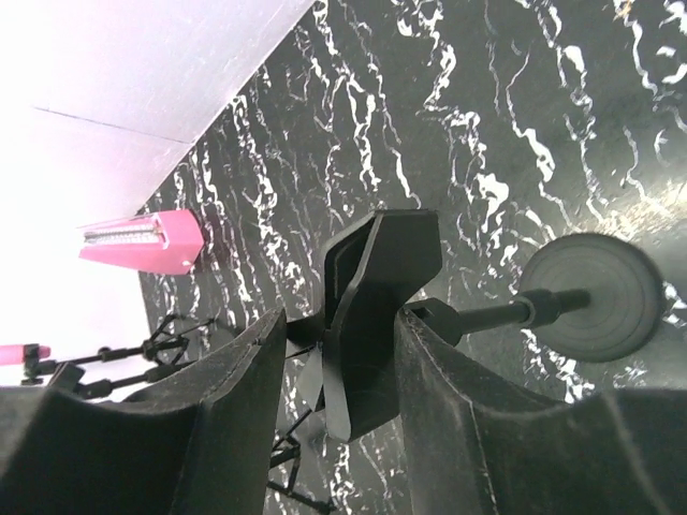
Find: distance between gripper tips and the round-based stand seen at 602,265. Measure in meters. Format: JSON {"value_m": 0.298}
